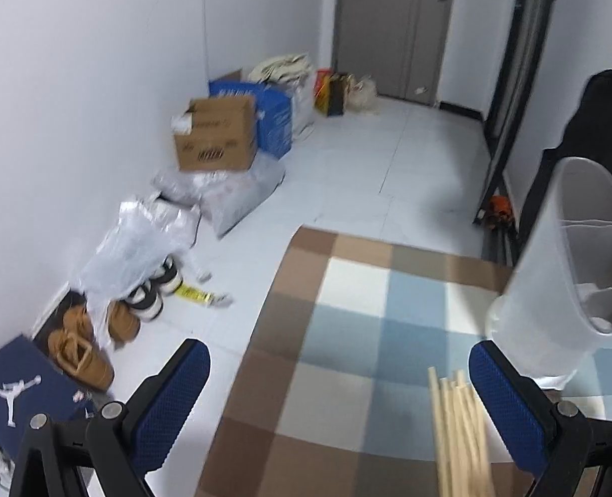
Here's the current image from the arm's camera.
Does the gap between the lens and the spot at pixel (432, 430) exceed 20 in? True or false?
false
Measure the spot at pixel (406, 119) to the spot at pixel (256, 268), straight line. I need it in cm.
roughly 153.3 cm
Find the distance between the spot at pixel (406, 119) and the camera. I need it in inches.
roughly 72.1 in
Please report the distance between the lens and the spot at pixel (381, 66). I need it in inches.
roughly 81.6 in
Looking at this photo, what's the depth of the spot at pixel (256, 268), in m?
roughly 0.890 m
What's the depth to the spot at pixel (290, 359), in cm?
roughly 24.1 cm
